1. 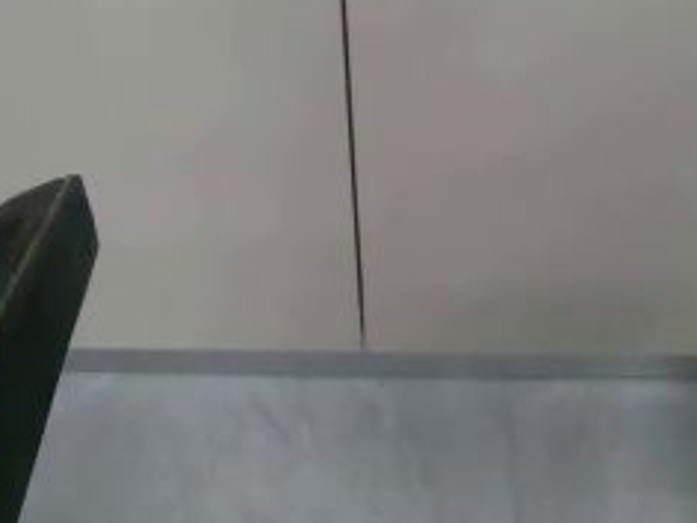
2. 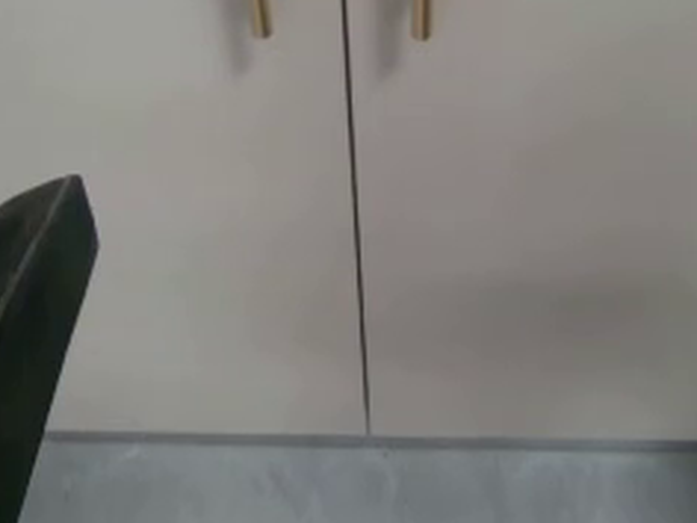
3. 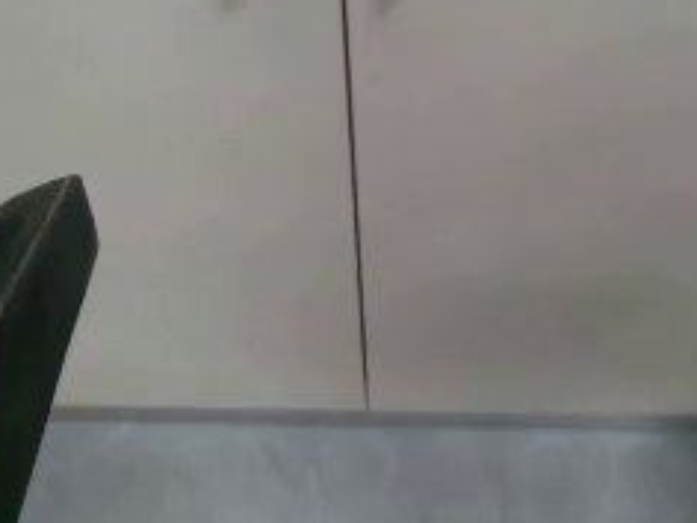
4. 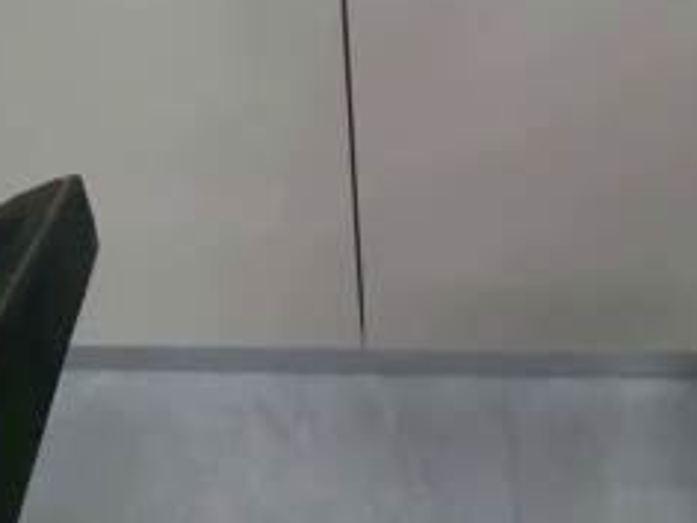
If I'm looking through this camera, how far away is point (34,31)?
About 48.7 cm.
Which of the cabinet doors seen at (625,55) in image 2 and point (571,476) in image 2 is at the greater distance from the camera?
Farther: point (571,476) in image 2
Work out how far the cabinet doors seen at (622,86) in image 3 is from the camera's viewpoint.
52.5 cm from the camera.
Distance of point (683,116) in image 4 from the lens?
Somewhere near 51.3 cm.
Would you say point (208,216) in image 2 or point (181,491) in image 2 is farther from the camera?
Point (181,491) in image 2 is deeper.
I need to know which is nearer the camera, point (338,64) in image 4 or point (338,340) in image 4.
Point (338,64) in image 4 is closer.
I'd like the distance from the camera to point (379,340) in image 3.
It's roughly 71.9 cm from the lens.
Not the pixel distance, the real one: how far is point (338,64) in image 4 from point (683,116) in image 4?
~18.9 cm
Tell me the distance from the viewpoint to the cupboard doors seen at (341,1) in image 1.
It's 46.6 cm away.
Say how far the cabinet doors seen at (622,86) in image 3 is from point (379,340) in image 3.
About 27.9 cm apart.
